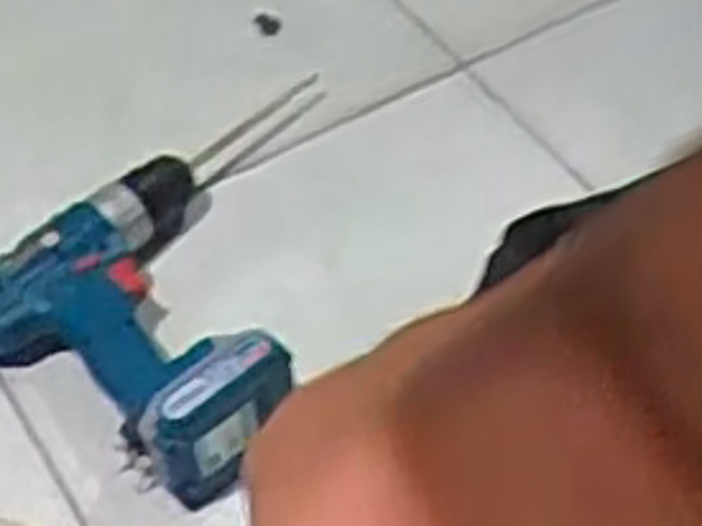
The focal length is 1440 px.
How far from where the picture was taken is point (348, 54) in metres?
1.064

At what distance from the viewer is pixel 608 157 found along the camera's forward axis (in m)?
1.086

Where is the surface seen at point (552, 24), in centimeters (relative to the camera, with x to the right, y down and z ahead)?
(14.8, -17.6, 108.0)

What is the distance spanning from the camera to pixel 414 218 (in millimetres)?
1013

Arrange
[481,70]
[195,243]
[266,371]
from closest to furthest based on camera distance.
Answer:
[266,371] → [195,243] → [481,70]

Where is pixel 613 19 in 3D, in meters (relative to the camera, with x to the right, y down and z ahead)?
(0.193, -0.180, 1.089)

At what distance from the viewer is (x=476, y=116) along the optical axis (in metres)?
1.040

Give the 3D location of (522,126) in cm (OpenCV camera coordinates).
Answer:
(12.3, -9.8, 105.4)

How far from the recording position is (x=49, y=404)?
852 mm

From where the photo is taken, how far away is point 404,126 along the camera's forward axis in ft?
3.401

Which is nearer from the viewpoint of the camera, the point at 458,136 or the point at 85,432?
the point at 85,432

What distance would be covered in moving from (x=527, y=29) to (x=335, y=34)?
0.461ft

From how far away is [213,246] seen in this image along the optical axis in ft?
3.135

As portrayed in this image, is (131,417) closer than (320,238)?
Yes

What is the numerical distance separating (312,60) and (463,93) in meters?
0.114

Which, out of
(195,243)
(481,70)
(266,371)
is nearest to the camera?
(266,371)

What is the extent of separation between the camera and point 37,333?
87.5 cm

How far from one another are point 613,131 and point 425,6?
167 mm

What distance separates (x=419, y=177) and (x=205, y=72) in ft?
0.678

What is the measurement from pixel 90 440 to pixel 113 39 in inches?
15.57

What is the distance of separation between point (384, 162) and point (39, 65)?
288 mm

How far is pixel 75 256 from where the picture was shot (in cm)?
89.1

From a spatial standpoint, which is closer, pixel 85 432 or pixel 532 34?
pixel 85 432
